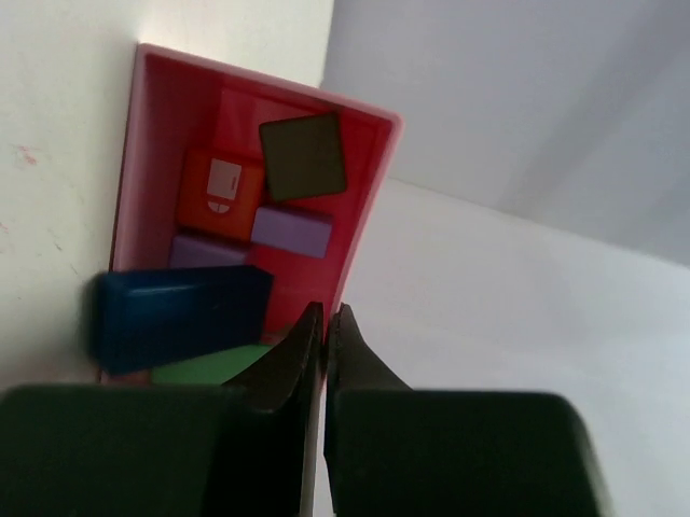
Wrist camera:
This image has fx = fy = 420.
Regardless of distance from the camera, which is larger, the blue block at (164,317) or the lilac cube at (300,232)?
The blue block
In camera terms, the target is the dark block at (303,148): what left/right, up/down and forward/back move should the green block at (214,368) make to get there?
1.3 inches to the right / 2.9 inches up / 0.6 inches back
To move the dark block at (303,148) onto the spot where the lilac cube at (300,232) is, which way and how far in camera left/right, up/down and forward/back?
0.1 inches to the left / 1.0 inches down / 0.6 inches forward
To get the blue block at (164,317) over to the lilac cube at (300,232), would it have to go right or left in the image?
Right
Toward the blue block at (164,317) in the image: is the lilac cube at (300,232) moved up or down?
Down
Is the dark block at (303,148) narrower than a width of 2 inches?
Yes
